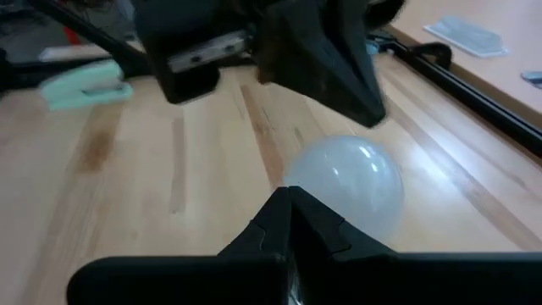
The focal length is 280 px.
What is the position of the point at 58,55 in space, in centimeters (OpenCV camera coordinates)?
(-42.1, -19.0, 54.8)

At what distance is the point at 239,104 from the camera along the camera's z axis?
1.389 feet

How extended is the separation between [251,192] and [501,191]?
0.274 m

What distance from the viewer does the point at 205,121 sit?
15.44 inches

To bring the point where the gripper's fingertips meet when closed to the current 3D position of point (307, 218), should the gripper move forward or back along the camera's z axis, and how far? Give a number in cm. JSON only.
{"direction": "back", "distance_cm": 3.2}

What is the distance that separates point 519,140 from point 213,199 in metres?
0.398

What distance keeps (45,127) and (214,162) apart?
0.843ft

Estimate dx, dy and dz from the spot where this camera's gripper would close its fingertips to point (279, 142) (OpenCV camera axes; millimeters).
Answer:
(6, -28, 249)

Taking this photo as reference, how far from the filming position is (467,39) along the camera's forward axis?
0.566 meters

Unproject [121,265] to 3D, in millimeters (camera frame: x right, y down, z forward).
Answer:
(-18, 14, 34)

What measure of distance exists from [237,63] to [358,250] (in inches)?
19.74

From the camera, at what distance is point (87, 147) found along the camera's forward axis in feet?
1.150

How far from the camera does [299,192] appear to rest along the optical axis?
9.7 centimetres

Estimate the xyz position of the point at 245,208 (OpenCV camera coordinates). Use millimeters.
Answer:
(-23, 60, 283)

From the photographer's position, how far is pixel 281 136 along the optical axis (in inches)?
14.43

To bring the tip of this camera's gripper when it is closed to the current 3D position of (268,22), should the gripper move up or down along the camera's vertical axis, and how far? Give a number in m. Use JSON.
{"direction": "up", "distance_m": 0.083}

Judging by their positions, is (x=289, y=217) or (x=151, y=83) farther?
(x=151, y=83)

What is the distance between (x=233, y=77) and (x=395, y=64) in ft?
1.015

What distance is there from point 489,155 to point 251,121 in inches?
12.11

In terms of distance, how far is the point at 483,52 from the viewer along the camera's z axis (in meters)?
0.537

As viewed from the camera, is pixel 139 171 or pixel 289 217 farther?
pixel 139 171

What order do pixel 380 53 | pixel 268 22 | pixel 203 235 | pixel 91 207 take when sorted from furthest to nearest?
1. pixel 380 53
2. pixel 91 207
3. pixel 203 235
4. pixel 268 22

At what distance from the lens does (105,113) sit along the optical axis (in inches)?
16.06

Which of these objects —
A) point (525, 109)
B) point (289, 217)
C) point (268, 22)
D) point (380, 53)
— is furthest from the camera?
point (380, 53)

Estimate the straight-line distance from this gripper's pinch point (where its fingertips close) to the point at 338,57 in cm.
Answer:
8.2

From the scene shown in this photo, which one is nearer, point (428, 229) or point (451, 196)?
point (428, 229)

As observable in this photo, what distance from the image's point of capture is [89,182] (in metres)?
0.308
